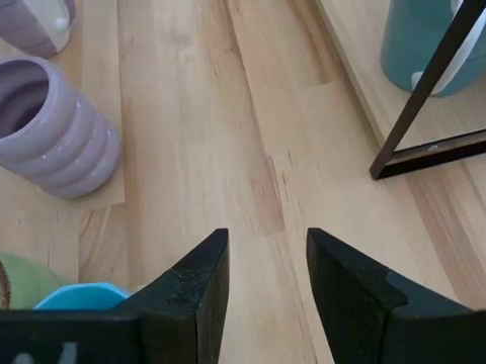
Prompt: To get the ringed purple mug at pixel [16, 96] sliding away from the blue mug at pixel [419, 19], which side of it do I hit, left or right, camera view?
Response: right

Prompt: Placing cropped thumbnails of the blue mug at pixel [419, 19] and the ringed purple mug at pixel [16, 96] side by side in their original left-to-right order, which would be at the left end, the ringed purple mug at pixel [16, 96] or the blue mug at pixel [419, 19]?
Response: the ringed purple mug

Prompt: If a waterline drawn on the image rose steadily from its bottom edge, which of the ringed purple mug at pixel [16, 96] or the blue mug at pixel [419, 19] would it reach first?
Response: the ringed purple mug

